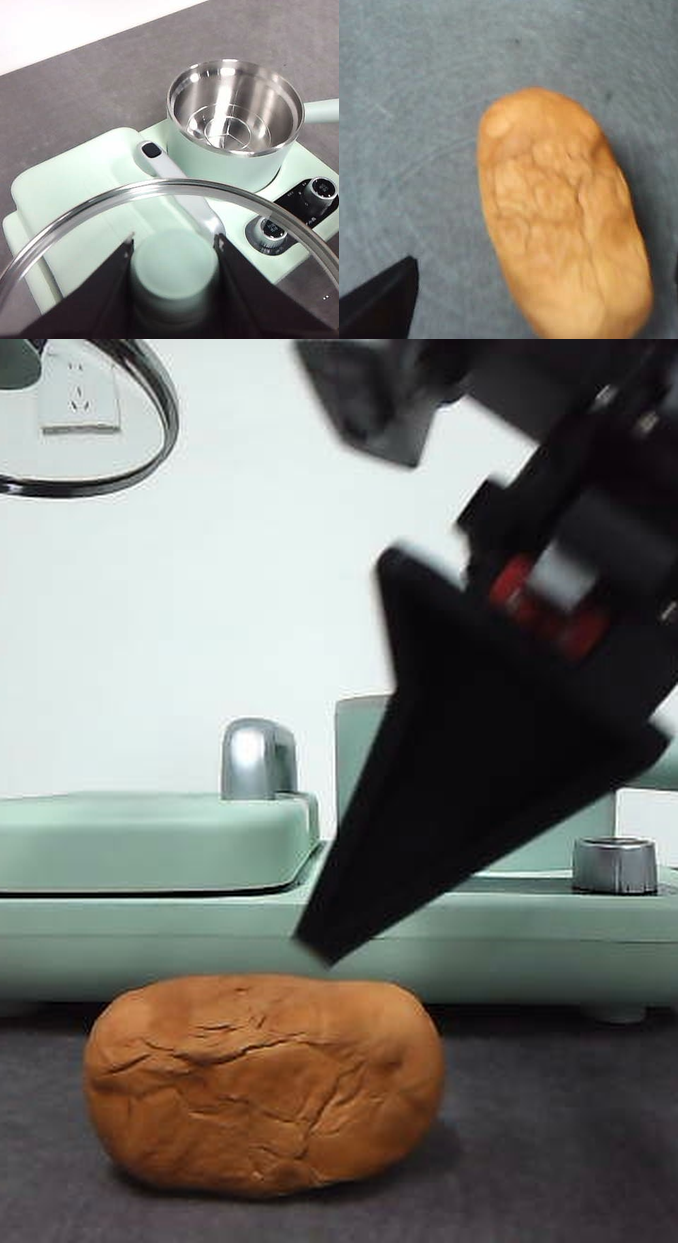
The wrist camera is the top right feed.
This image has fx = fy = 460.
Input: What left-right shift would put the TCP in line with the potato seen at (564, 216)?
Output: 0.2 inches to the right
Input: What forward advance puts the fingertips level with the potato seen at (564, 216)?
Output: 1.2 inches
